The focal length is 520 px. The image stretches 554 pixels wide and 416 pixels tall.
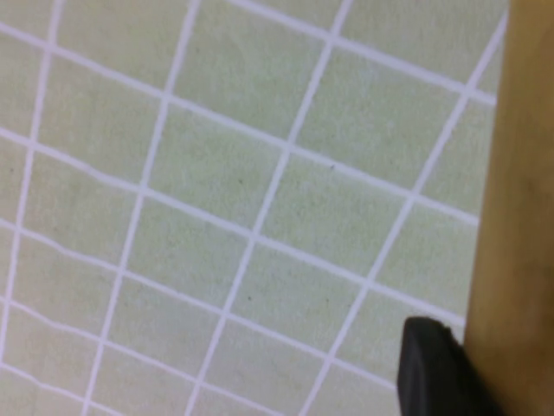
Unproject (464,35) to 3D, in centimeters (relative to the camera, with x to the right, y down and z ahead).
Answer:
(5.9, -5.7, 16.5)

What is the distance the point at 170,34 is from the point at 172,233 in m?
0.077

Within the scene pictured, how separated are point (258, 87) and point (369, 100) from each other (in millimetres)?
39

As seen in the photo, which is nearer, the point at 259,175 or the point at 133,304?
the point at 259,175

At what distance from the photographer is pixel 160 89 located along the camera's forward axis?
0.191m

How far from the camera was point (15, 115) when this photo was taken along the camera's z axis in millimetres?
206

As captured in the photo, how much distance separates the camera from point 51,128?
20.5 centimetres

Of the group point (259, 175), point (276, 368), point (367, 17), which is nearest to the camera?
point (367, 17)

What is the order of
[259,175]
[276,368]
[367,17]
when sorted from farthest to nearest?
[276,368], [259,175], [367,17]

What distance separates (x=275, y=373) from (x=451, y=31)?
154 millimetres

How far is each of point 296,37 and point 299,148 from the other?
0.038 metres

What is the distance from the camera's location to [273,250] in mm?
207

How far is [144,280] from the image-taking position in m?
0.226

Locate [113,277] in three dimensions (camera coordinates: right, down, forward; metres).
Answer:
(-0.070, 0.025, 0.229)

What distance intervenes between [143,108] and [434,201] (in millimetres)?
111

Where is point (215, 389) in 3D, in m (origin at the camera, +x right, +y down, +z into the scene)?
(-0.028, 0.079, 0.243)

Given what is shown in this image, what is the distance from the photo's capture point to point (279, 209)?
0.656 feet

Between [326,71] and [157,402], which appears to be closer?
[326,71]

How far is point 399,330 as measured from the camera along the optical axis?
8.31 inches

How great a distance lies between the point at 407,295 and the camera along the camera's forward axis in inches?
8.03

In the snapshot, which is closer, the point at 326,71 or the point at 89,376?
the point at 326,71

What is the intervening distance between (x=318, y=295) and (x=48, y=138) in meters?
0.124

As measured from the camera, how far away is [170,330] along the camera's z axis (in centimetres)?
23.4
